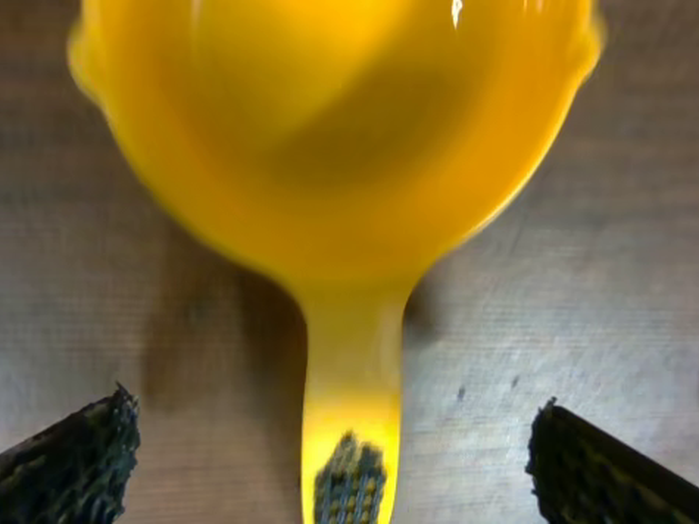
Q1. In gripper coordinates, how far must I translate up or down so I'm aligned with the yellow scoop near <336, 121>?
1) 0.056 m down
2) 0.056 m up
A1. 2

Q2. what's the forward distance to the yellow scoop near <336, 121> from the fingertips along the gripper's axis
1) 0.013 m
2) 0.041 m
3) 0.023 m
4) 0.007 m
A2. 3

